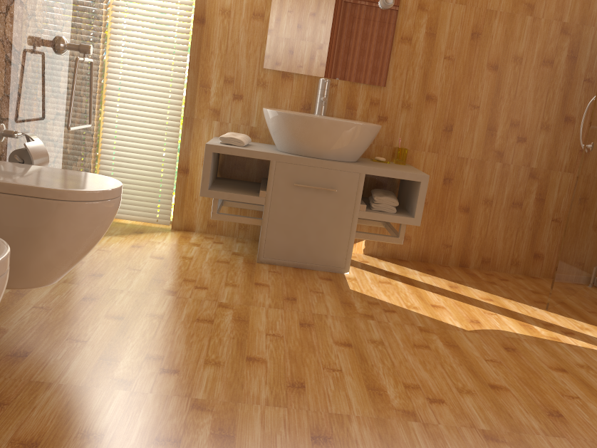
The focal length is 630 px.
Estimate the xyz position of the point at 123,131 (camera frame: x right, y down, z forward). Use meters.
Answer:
(-0.99, -0.52, 3.61)

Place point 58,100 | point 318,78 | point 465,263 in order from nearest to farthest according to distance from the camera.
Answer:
point 58,100 → point 318,78 → point 465,263

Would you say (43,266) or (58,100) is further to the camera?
(58,100)

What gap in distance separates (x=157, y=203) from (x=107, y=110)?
0.58 metres

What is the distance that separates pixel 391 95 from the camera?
3.60 metres

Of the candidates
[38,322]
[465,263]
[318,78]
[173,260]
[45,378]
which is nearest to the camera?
[45,378]

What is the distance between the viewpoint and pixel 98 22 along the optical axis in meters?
3.29

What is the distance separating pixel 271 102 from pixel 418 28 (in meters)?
0.92

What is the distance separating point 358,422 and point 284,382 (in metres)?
0.29

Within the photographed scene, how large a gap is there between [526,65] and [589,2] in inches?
18.9

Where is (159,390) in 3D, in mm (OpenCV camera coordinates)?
(-392, 472, 1795)

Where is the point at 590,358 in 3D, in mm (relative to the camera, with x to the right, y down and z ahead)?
(1196, 551, 2553)

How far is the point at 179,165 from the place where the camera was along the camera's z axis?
11.9ft

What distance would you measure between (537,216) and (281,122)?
5.59ft

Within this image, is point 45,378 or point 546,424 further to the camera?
point 546,424

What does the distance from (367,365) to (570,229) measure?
1481mm

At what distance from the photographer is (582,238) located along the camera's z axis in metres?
3.30

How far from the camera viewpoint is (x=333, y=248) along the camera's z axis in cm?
326

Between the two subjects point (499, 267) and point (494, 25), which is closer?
point (494, 25)

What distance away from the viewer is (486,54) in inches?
141

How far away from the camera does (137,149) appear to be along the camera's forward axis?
3.63 m

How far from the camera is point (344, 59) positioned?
3545 millimetres

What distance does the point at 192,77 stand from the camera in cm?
354
